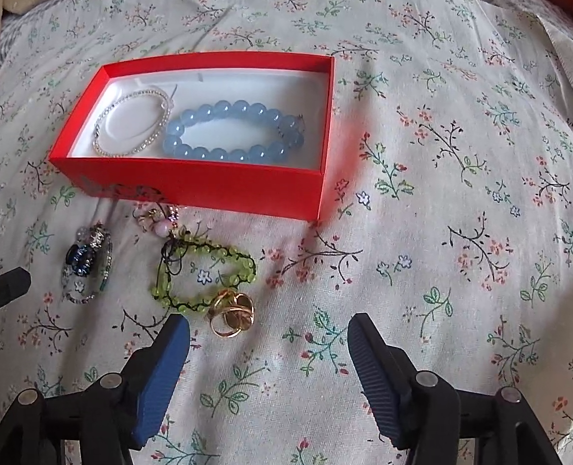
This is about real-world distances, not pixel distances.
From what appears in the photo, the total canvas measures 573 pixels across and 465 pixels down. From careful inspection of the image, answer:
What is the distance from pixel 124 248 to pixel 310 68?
0.17 metres

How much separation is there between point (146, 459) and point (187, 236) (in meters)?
0.15

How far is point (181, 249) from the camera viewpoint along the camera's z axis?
18.9 centimetres

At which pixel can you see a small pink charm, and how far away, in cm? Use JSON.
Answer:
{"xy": [157, 224], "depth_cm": 19.4}

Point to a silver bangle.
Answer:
(132, 121)

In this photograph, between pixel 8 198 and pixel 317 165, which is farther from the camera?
pixel 8 198

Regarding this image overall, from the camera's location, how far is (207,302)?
176 mm

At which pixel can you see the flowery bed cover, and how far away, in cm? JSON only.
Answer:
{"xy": [455, 214], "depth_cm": 18.8}

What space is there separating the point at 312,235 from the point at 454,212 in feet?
0.33

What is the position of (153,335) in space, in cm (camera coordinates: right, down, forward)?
(-8.0, 6.2, 16.5)

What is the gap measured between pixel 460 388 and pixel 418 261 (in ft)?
0.28

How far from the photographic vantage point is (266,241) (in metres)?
0.19

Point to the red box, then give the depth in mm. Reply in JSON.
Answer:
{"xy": [199, 186], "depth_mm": 171}

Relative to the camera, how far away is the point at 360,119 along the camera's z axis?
0.710 feet

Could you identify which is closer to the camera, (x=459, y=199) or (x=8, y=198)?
(x=459, y=199)

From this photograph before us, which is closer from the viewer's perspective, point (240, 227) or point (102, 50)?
point (240, 227)

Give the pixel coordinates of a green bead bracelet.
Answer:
[199,274]

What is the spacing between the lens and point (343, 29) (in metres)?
0.29

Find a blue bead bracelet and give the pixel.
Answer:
(232, 131)

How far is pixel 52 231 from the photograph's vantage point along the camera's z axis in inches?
8.08

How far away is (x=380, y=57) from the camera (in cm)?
24.5

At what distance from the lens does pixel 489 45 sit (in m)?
0.27

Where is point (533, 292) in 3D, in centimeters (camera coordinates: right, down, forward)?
(17.4, 4.0, 16.0)
